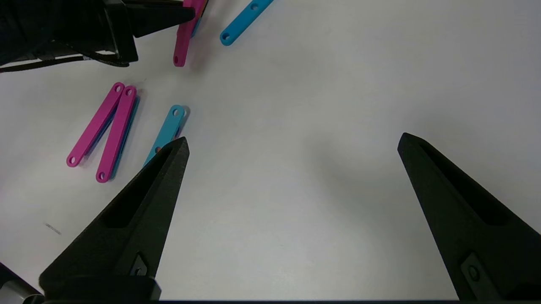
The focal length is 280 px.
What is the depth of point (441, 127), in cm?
26.1
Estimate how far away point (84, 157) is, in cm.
36.9
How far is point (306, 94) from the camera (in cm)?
30.4
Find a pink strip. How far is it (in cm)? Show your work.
Location: (106, 110)
Edge pixels: (70, 166), (122, 84)
Size in pixels = sqrt((122 - 70)^2 + (166 - 84)^2) = 97 px
Actual size ≈ 12.9 cm
Distance from the camera = focal length * actual size / size in pixels = 280 * 12.9 / 97 = 37.2 cm
